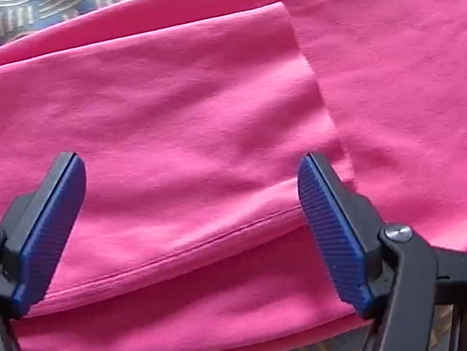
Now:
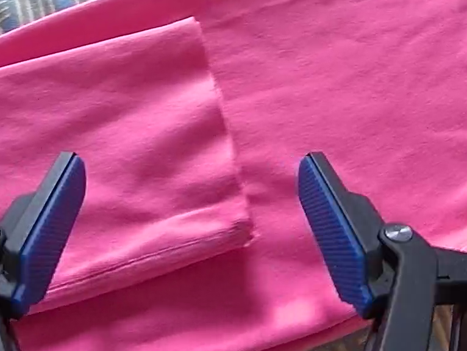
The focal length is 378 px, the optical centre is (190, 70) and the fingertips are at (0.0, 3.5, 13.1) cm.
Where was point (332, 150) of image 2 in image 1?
[408, 125]
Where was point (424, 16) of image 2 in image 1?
out of view
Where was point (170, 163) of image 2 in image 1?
[273, 134]
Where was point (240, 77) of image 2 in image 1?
[323, 59]
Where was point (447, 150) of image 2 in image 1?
out of view
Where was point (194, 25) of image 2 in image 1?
[283, 9]
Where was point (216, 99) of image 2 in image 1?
[312, 75]
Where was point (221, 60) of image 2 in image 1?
[304, 43]
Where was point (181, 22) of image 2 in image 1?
[270, 6]
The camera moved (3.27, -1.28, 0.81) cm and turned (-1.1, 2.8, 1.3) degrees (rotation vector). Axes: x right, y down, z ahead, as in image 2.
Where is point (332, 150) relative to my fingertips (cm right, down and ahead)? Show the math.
In image 1: (408, 125)
Lens distortion: too large to triangulate
Depth by eye ~ 14.3 cm
Right of the camera ~ 5.8 cm
Down from the camera ~ 3.3 cm
From the fingertips = (right, down, depth) - fingertips = (5.8, 3.3, 14.3) - (0.0, 3.5, 13.1) = (5.8, -0.2, 1.2) cm
Between the fingers? no
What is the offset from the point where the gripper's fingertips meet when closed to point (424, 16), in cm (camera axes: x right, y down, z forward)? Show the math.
In image 1: out of view, so can't triangulate
Depth by eye ~ 17.9 cm
Right of the camera ~ 12.9 cm
Down from the camera ~ -2.9 cm
From the fingertips = (right, down, depth) - fingertips = (12.9, -2.9, 17.9) - (0.0, 3.5, 13.1) = (12.9, -6.4, 4.8) cm
Between the fingers? no
